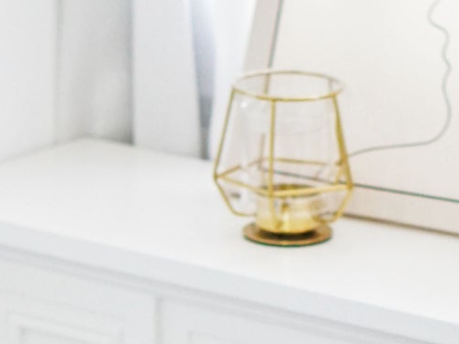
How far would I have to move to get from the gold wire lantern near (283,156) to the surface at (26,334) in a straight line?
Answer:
My estimate is 0.21 m.
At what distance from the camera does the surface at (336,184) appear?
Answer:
1.84 m.
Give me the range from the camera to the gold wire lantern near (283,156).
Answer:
1.82 m.
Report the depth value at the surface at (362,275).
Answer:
Estimated at 1.77 m.
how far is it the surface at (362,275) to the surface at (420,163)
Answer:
It's about 0.12 m.
